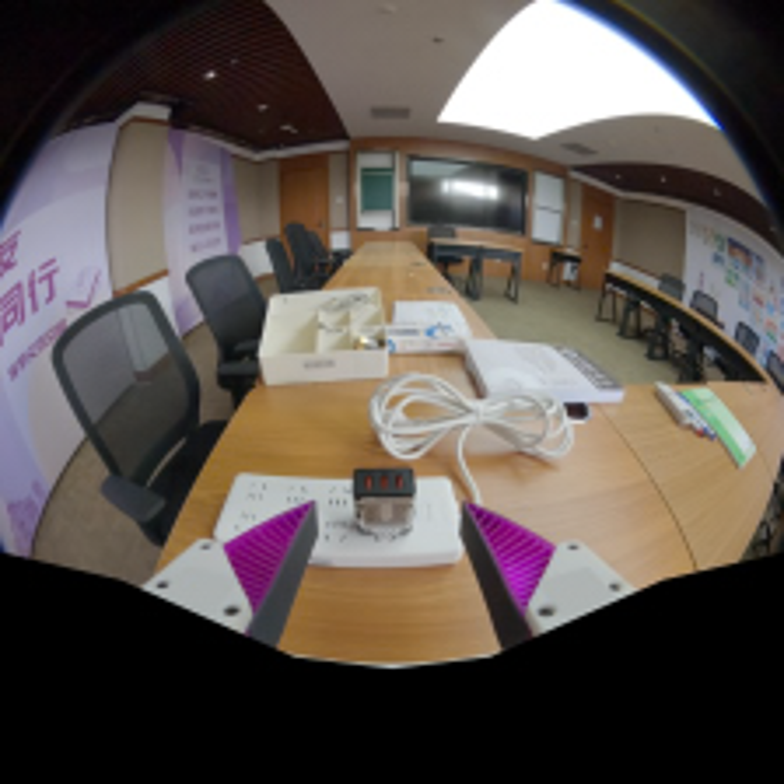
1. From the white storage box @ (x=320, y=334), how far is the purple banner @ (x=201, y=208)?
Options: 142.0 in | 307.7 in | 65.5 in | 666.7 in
142.0 in
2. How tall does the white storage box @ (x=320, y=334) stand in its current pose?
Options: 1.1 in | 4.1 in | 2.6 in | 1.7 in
4.1 in
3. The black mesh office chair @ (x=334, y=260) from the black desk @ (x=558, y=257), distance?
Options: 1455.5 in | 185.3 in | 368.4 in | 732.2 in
185.3 in
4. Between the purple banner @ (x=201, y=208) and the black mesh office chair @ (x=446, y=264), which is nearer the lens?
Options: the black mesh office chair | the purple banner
the purple banner
